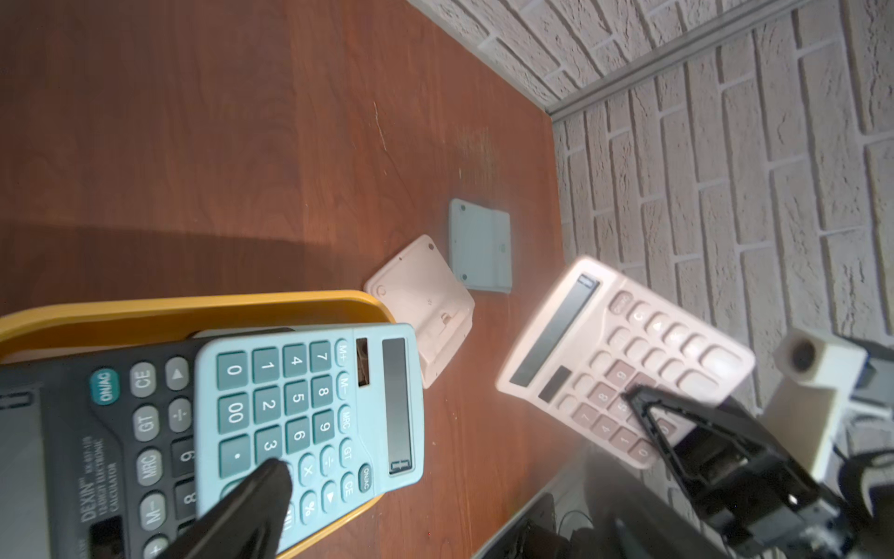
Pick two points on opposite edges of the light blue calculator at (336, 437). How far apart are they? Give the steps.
True span ≈ 14.8 cm
Endpoints: (195, 444), (423, 433)
Span in pixels = √((423 − 195)² + (444 − 433)²) = 228 px
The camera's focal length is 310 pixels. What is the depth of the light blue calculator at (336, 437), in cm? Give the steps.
Depth = focal length × true span / span in pixels = 310 × 14.8 / 228 = 20.1 cm
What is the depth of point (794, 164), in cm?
49.4
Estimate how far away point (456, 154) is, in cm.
46.8
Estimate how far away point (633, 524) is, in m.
0.073
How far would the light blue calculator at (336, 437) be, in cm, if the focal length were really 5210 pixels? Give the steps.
Depth = focal length × true span / span in pixels = 5210 × 14.8 / 228 = 338.2 cm
